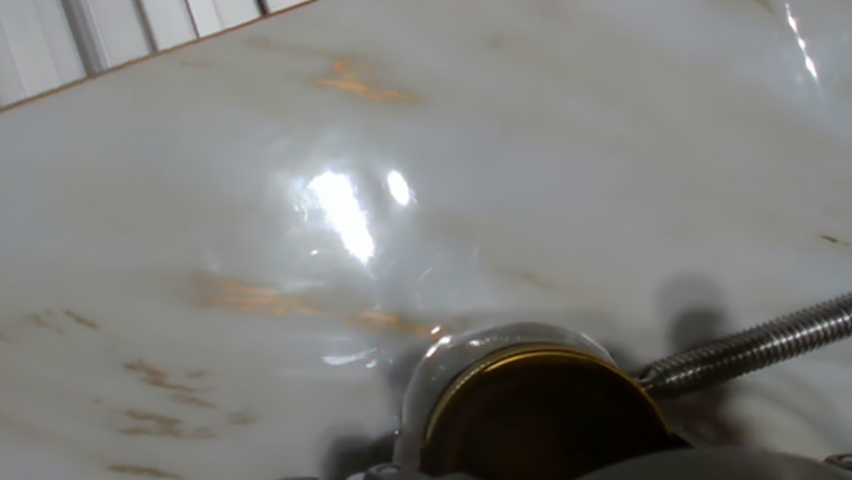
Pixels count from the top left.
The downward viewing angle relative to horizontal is 85°.
